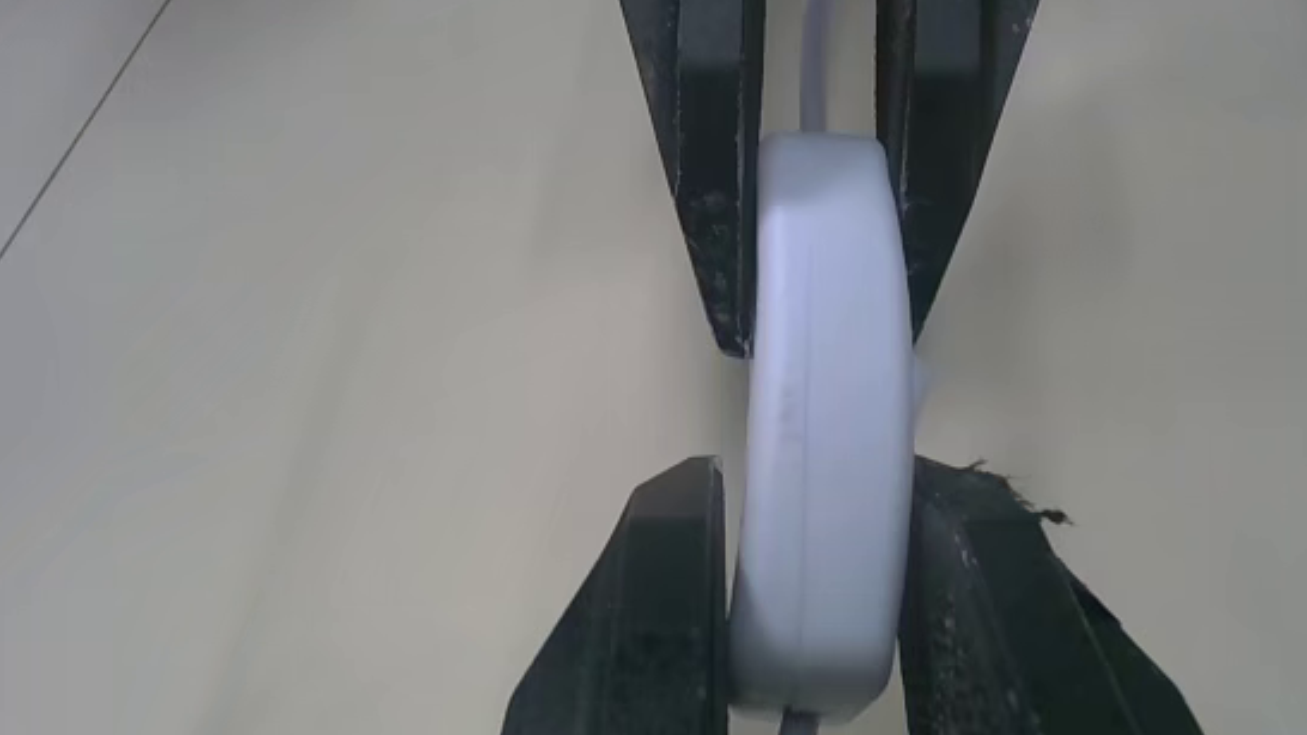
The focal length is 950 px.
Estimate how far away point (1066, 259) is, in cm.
16.3
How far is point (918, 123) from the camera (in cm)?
9.3
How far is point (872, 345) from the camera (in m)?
0.081
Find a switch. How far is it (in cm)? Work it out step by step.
Location: (810, 472)
Endpoints: (747, 422), (912, 432)
Span in the image = √((912 - 747)² + (432 - 422)²) = 165 px
True span ≈ 1.4 cm
Distance from the camera = focal length · true span / span in the image = 950 · 1.4 / 165 = 8.1 cm
